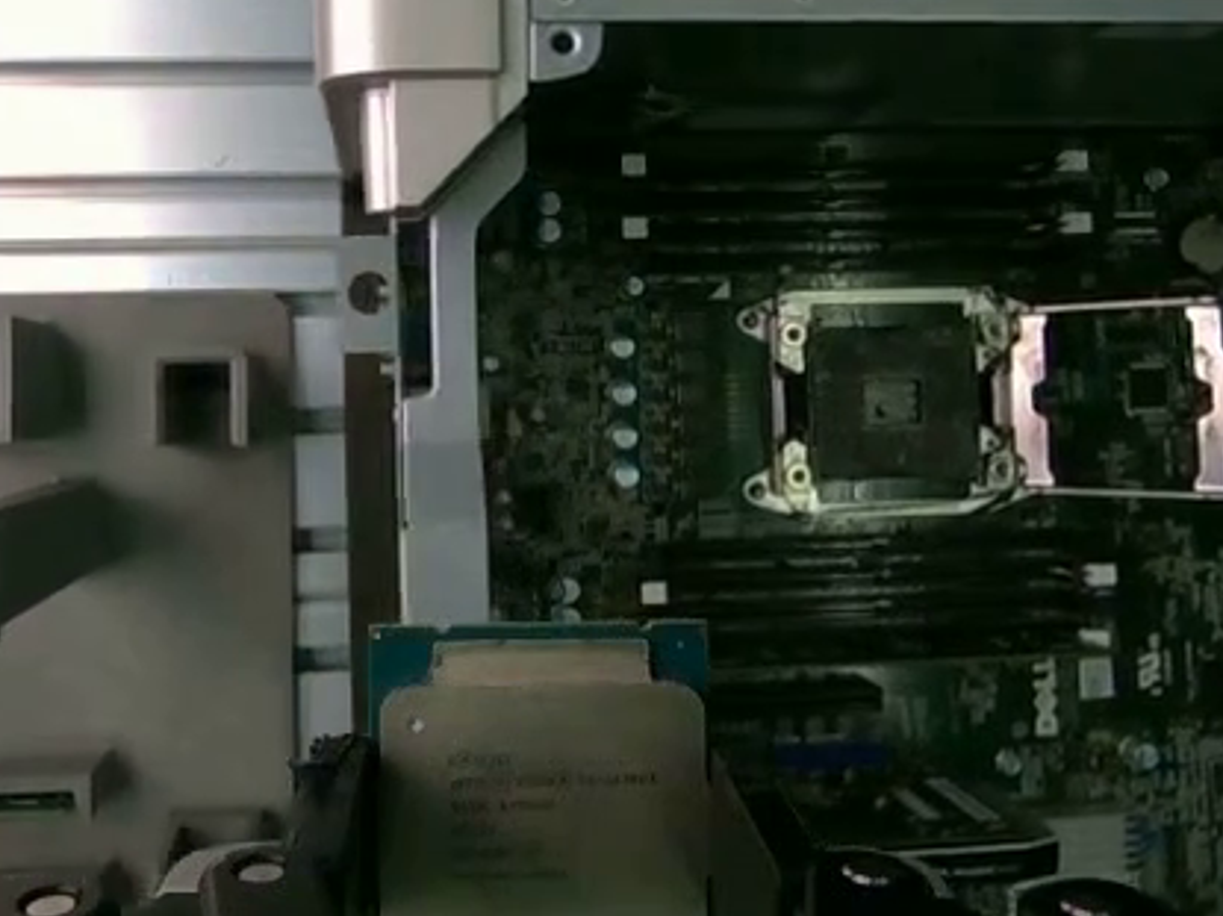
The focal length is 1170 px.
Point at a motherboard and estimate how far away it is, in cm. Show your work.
Location: (903, 410)
Opposite edges: (892, 136), (892, 835)
Span in pixels = 835 - 136 = 699 px
Physical span: about 21.7 cm
Depth = focal length * physical span / span in pixels = 1170 * 21.7 / 699 = 36.3 cm
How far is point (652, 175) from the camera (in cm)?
38.4
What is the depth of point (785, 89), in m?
0.33
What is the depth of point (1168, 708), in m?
0.39
